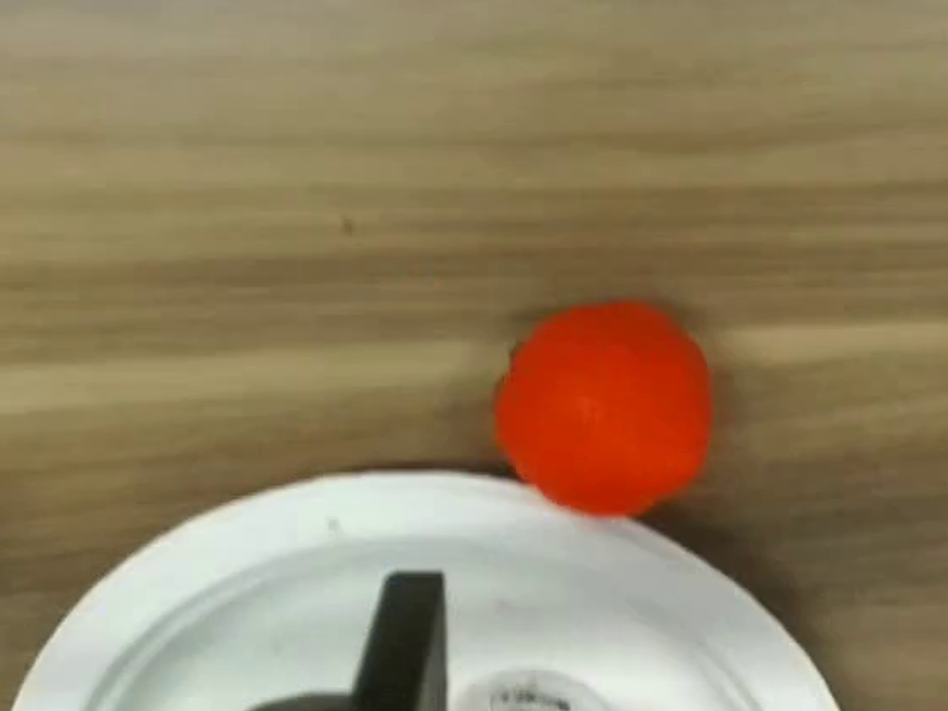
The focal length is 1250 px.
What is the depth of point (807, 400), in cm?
28.9
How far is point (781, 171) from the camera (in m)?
0.27
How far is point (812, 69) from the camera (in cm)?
26.2
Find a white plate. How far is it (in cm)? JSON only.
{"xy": [219, 609], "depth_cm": 30.4}
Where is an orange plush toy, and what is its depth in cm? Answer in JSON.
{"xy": [605, 407], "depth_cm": 24.4}
